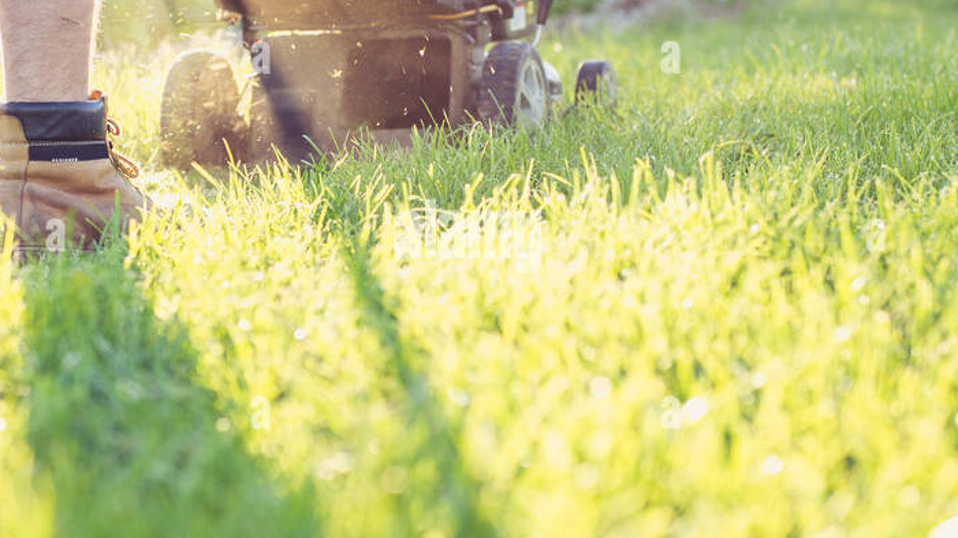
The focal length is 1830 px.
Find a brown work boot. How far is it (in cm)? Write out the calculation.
Position in the image: (60, 176)
Endpoints: (53, 250), (64, 101)
Apparent span = sqrt((64 - 53)**2 + (250 - 101)**2) = 149 px
True span ~ 15.0 cm
Distance = focal length * true span / apparent span = 1830 * 15.0 / 149 = 184.2 cm
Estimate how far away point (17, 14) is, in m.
1.786
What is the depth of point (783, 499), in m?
1.235
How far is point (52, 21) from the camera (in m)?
1.796
